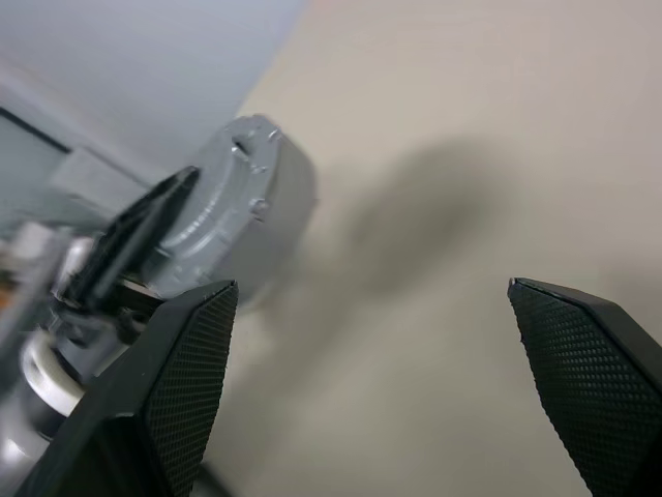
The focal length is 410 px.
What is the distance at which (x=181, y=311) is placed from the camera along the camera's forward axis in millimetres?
76

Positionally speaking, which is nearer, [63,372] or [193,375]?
[193,375]

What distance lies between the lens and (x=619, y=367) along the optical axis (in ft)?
0.212

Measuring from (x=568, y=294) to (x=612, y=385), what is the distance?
2.0 cm

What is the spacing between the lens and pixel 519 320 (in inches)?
3.81

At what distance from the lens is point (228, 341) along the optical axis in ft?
0.308

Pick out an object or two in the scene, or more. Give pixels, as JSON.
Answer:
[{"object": "grey assembly", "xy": [243, 197]}]

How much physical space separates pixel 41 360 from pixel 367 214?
0.210 meters

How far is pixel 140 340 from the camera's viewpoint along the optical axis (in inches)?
2.75

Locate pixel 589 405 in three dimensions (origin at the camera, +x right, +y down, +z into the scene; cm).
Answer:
(4.6, 2.8, 7.2)

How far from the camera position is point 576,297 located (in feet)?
0.261

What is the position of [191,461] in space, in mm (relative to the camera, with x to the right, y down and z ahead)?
(-23, 37, 70)

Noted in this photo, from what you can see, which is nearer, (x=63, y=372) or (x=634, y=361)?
(x=634, y=361)

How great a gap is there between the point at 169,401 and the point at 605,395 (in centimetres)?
7.1

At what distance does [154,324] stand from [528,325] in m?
0.080

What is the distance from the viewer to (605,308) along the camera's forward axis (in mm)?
75

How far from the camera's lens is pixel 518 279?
9.9 cm

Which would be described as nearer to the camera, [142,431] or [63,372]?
[142,431]
